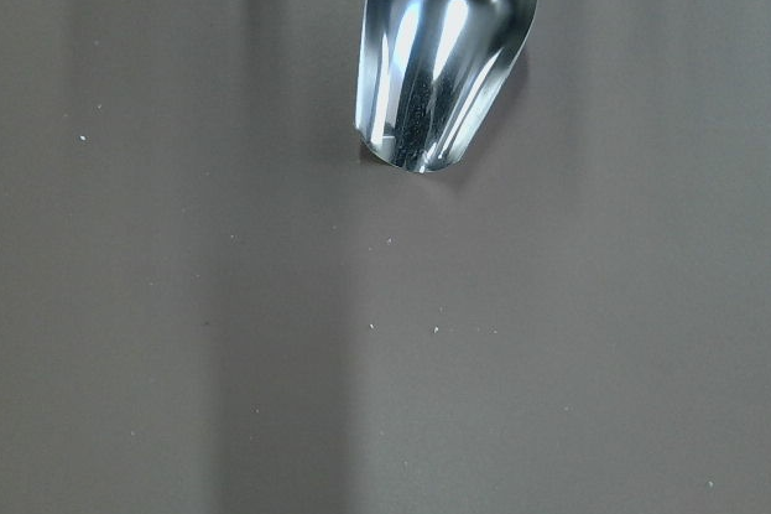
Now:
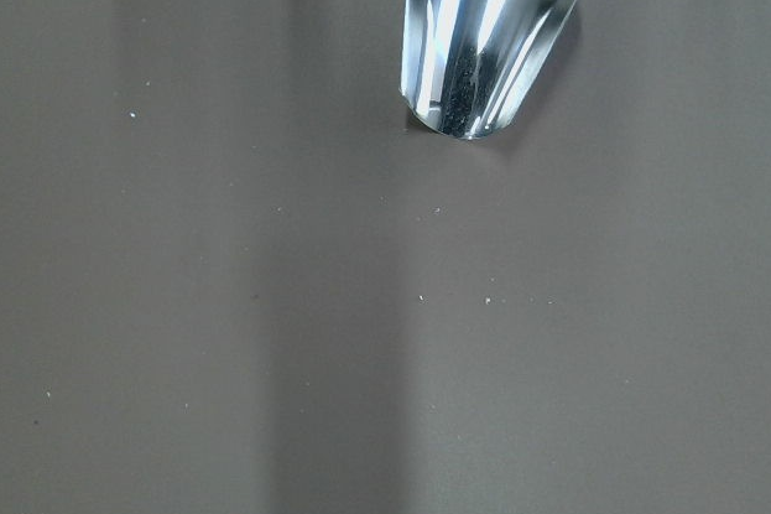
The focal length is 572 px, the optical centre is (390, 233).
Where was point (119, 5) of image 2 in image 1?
[71, 26]
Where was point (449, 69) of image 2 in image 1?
[402, 105]
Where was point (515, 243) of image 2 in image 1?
[463, 274]
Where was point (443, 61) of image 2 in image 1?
[397, 95]
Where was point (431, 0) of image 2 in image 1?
[386, 38]
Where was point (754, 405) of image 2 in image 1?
[684, 431]
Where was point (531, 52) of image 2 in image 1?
[481, 91]
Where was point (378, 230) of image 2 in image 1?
[330, 259]
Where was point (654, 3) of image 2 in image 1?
[596, 48]
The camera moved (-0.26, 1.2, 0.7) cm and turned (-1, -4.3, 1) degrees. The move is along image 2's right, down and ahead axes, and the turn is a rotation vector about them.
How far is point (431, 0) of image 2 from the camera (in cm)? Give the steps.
In image 1: (386, 38)
Lens distortion: small
Corrected for the turn = (386, 38) rotated by (1, 4.3, -1) degrees = (426, 26)
Shift in y = 26 − 0 = 26 px
Pixels from centre = 26 − 233 = -207 px
Depth = (focal length × move down − pixels from centre × move ahead) / shift = (572 × 1.2 − (-207) × 0.7) / 26 = (686.4 − (-144.9)) / 26 = 831.3 / 26 = 32.0 cm
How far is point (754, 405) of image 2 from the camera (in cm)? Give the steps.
In image 1: (684, 431)
Lens distortion: small
Corrected for the turn = (684, 431) rotated by (1, 4.3, -1) degrees = (742, 422)
Shift in y = 422 − 405 = 17 px
Pixels from centre = 422 − 233 = 189 px
Depth = (focal length × move down − pixels from centre × move ahead) / shift = (572 × 1.2 − 189 × 0.7) / 17 = (686.4 − 132.3) / 17 = 554.1 / 17 = 32.6 cm
